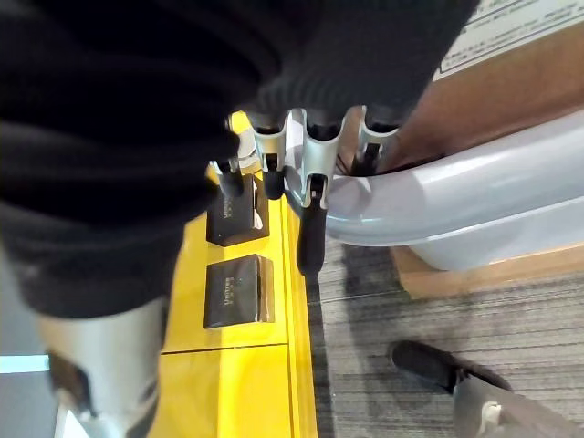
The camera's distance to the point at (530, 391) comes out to 0.47 m.
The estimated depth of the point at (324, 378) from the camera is 0.63 m.
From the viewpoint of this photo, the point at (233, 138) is 0.07 m away.
